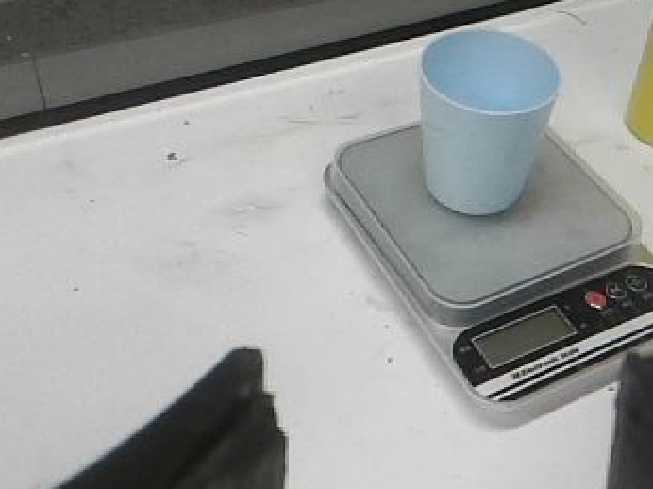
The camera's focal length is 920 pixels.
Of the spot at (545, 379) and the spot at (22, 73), the spot at (545, 379) is lower.
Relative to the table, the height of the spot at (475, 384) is 0.021 metres.
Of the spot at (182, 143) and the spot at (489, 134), the spot at (489, 134) is higher.
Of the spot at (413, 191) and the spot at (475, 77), the spot at (413, 191) is lower.
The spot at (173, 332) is 0.000 metres above the table.
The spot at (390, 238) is 0.036 metres above the table.
